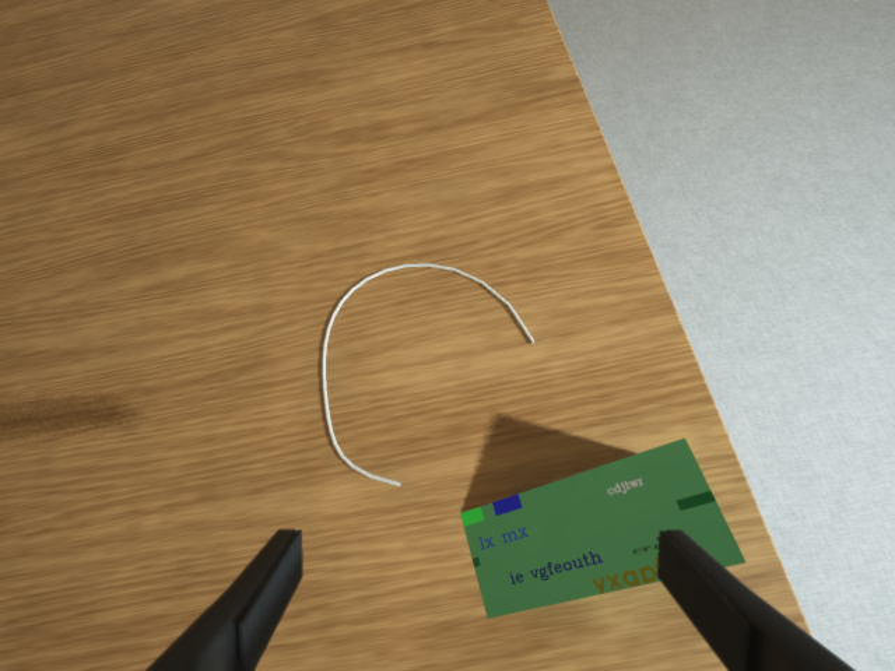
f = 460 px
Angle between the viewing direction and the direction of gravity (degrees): 25
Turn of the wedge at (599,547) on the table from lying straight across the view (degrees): 15
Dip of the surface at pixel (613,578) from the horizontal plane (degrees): 26
